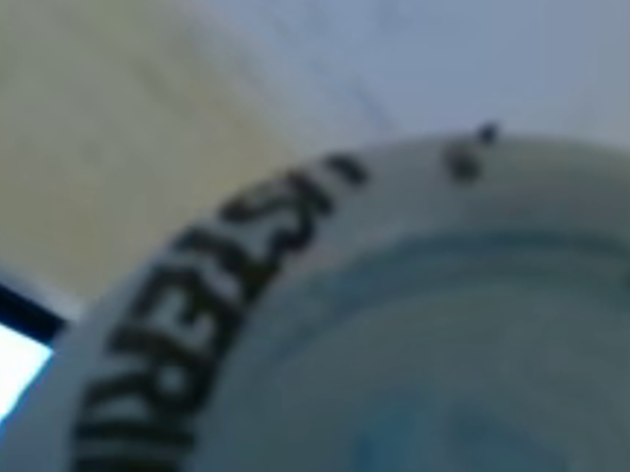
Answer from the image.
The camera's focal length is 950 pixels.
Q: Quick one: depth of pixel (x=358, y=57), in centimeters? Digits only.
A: 21.5
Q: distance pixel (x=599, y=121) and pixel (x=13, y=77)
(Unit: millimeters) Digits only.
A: 139
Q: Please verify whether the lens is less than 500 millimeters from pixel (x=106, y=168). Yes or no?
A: Yes.
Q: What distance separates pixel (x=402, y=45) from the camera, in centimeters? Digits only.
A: 21.5
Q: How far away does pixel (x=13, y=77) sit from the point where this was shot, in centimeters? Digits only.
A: 20.7
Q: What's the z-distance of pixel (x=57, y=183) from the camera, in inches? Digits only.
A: 9.0
